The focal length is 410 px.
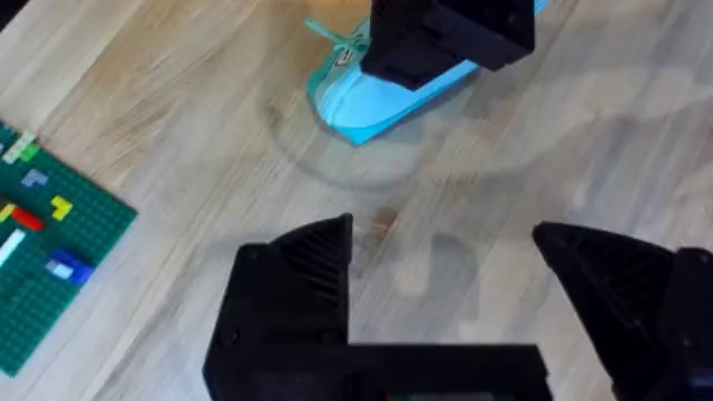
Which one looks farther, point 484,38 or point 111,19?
point 111,19

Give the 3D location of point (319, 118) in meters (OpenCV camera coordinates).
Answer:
(-0.033, -0.084, 0.394)

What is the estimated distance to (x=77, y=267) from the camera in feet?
1.11

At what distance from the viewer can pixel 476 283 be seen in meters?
0.37

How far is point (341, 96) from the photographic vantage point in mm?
324

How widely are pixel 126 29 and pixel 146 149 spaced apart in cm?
12.6

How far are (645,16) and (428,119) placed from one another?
28.0cm

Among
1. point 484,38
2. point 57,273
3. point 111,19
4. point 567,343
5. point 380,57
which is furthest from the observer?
point 111,19

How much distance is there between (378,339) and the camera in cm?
35.8

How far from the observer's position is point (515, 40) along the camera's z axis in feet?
0.63

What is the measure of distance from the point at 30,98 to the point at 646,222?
601 millimetres

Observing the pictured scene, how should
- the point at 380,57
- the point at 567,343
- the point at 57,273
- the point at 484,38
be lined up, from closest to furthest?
the point at 484,38
the point at 380,57
the point at 57,273
the point at 567,343

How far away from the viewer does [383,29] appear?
0.774ft

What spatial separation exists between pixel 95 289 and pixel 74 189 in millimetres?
90

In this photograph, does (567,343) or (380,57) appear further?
(567,343)

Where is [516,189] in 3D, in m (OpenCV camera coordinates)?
(0.159, -0.015, 0.396)

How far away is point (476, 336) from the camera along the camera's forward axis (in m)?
0.36

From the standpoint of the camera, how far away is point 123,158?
0.37m

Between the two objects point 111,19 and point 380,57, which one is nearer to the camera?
point 380,57

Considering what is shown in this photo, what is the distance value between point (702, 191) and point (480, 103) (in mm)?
243

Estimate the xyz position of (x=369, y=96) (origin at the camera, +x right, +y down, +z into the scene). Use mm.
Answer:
(13, -89, 333)

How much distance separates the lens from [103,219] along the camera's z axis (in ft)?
1.17
